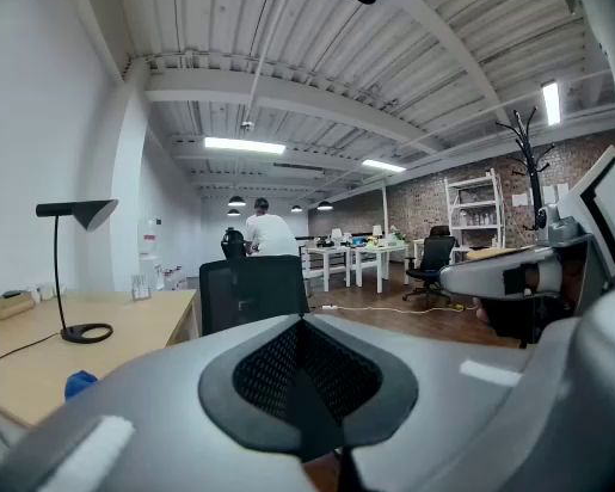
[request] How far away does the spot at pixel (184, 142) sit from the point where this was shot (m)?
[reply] 2.90
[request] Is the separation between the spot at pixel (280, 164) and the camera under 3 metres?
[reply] no
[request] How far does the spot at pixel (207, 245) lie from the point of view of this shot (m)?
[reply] 4.75
